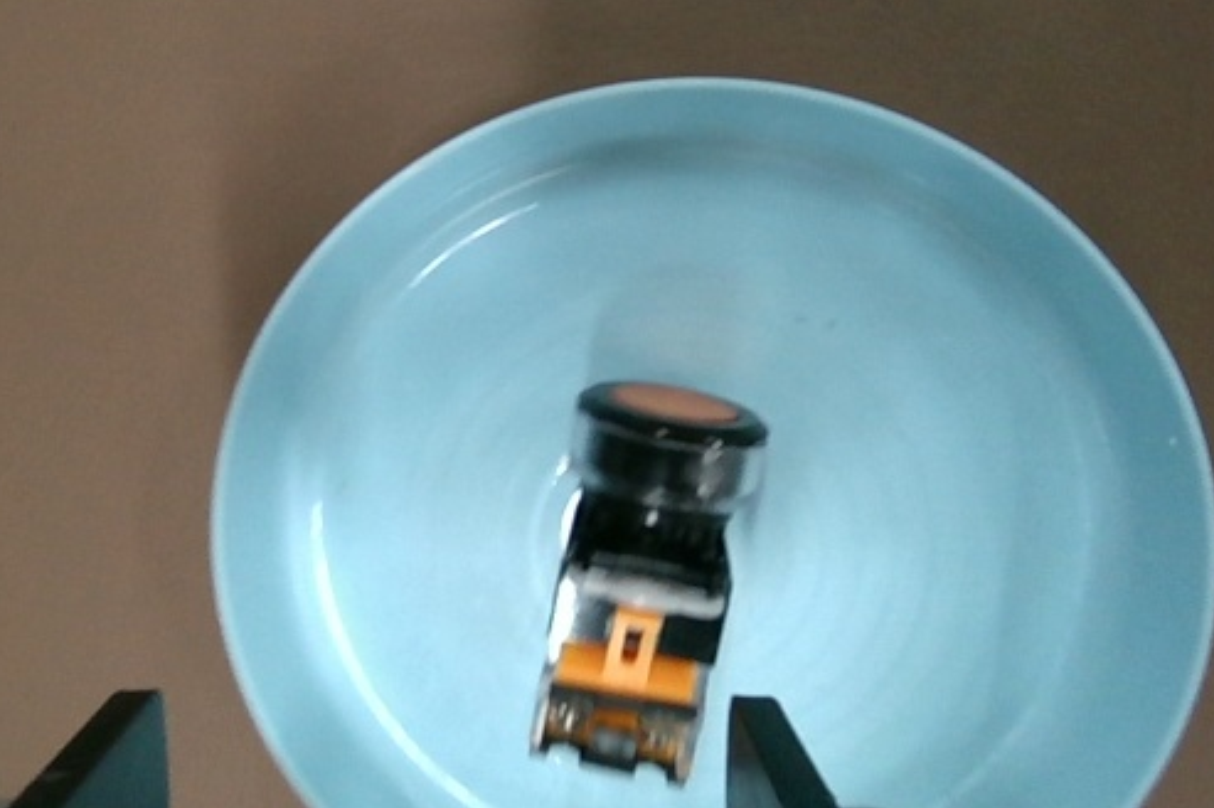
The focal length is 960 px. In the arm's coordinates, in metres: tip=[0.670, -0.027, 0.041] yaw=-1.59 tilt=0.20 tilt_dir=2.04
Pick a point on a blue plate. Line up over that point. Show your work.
Blue plate: at (973, 550)
Where the gripper would land: (491, 649)
Gap right in the picture ≈ 0.094 m
Gap up in the picture ≈ 0.025 m
Picture right, in the arm's axes = (cos(yaw), sin(yaw)) = (cos(-1.59), sin(-1.59)) = (-0.019, -1.000)
Picture up, in the arm's axes = (-sin(yaw), cos(yaw)) = (1.000, -0.019)
Move = gap right × picture right + gap up × picture up = 0.094 × (-0.019, -1.000) + 0.025 × (1.000, -0.019) = (0.023, -0.094) m
Goal = tip + move = (0.670, -0.027) + (0.023, -0.094) = (0.693, -0.121) m
Length of the move = √(0.023² + (-0.094)²) = 0.097 m
Lined up before moving (within 0.02 m)? 0.097 ≥ 0.02, so no
